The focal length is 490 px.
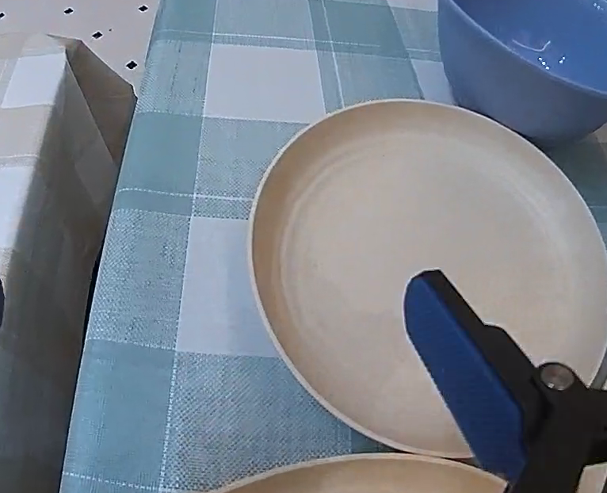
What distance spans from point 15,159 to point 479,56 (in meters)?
0.437

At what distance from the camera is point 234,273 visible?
0.287 metres

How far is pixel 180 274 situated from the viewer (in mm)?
280

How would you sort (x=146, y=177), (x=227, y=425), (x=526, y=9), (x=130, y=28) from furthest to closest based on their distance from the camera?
(x=130, y=28) > (x=526, y=9) > (x=146, y=177) > (x=227, y=425)

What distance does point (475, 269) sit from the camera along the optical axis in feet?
1.023

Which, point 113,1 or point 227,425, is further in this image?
point 113,1

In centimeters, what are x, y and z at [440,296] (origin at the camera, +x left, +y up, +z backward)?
(-3.0, -1.2, -10.5)

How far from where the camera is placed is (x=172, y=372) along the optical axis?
0.249m

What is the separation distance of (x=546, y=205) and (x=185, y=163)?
0.266 meters

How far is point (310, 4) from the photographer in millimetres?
453

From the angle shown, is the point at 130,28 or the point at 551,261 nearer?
the point at 551,261

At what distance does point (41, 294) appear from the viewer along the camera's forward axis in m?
0.439

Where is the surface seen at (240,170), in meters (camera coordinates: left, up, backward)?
(0.043, 0.052, -0.328)

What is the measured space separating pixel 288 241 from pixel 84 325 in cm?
40.7

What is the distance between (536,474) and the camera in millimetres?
61

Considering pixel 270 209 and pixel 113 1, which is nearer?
pixel 270 209

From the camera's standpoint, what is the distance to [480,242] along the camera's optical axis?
12.74 inches

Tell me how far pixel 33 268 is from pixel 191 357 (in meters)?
0.256

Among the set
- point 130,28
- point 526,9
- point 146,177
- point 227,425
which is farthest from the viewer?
point 130,28

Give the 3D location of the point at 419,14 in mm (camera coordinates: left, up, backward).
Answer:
(-135, 240, -473)

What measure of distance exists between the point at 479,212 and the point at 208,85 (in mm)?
232

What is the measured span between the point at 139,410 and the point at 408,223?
201mm

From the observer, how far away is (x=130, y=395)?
0.781 feet
